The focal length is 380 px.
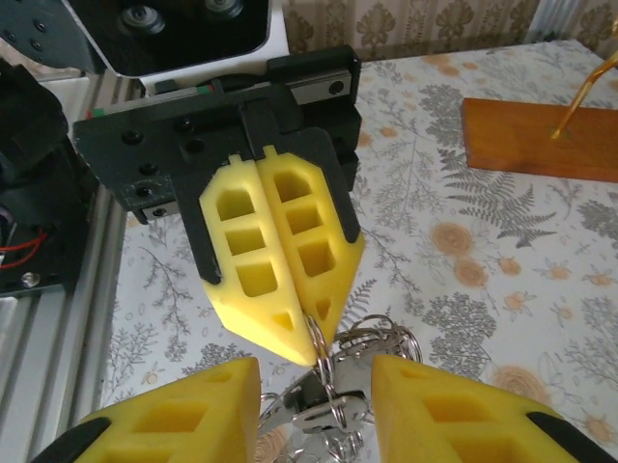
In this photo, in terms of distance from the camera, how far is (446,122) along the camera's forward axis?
49.1cm

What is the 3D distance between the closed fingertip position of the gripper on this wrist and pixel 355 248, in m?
0.041

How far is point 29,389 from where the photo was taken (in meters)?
0.287

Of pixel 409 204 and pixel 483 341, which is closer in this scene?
pixel 483 341

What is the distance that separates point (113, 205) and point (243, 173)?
1.187 feet

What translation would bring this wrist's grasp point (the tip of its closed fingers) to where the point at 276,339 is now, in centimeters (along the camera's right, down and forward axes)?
(-1.1, -0.5, 1.4)

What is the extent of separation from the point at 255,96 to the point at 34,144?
0.917ft

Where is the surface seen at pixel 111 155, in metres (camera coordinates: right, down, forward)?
(-0.065, -0.024, 0.121)

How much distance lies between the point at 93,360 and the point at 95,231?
141mm

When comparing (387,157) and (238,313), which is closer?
(238,313)

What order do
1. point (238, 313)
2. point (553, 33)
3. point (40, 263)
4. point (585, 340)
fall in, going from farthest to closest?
point (553, 33) → point (40, 263) → point (585, 340) → point (238, 313)

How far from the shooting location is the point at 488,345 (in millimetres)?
302

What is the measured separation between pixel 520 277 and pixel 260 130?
1.022 feet

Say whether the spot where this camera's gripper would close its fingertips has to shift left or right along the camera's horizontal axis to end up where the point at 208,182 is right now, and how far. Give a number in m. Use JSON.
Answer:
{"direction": "left", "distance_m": 0.033}

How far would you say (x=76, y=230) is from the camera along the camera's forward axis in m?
0.377

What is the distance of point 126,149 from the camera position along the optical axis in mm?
121

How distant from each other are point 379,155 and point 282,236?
1.181ft

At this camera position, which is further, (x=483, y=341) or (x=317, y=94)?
(x=483, y=341)

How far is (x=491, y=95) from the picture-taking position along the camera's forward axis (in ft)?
1.734

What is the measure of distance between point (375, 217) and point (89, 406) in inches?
11.68

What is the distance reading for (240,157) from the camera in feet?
0.393

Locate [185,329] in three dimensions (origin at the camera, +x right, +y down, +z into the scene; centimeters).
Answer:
(-10.6, 8.3, 31.6)

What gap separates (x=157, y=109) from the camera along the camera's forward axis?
0.121 m

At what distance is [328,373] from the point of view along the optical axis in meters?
0.111

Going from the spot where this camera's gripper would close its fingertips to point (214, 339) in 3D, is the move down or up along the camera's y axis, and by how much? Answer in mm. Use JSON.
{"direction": "down", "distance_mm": 53}

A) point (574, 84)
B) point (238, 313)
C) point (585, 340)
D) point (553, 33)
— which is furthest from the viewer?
point (553, 33)

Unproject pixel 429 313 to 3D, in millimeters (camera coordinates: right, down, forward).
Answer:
(100, 70, 322)
